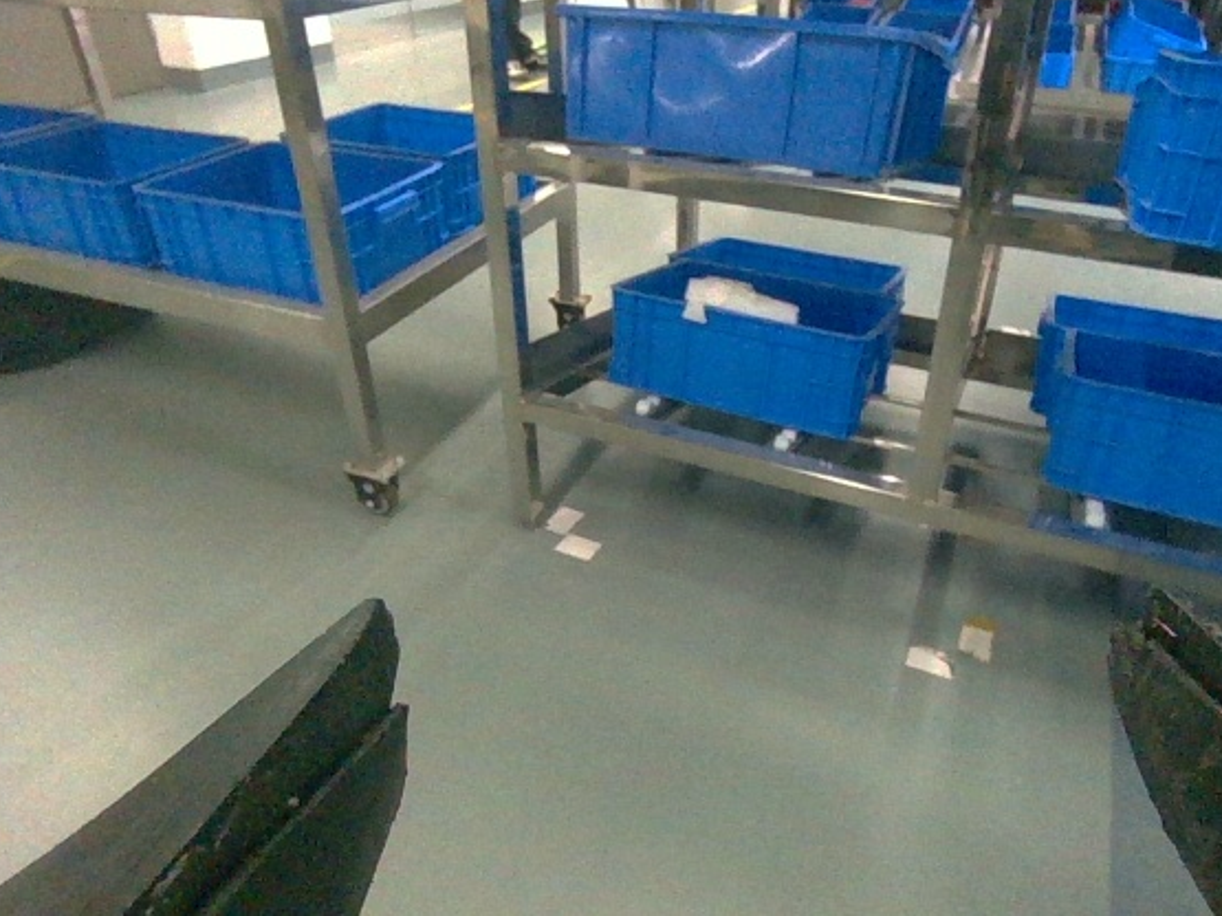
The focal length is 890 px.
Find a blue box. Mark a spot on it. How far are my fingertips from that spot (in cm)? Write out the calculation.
Where the fingertips would meet: pixel (767, 612), depth ~ 10.0 cm
Blue box: pixel (804, 377), depth ~ 133.5 cm
Forward = object depth - fingertip depth = 133.5 - 10.0 = 123.5 cm
Right of the fingertips ~ 16.2 cm
Down from the fingertips ~ -7.4 cm
Distance = sqrt(forward**2 + right**2 + down**2) = sqrt(123.5**2 + 16.2**2 + (-7.4)**2) = 124.8 cm
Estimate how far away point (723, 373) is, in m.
1.388
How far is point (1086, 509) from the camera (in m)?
1.250
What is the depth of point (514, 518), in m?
1.593
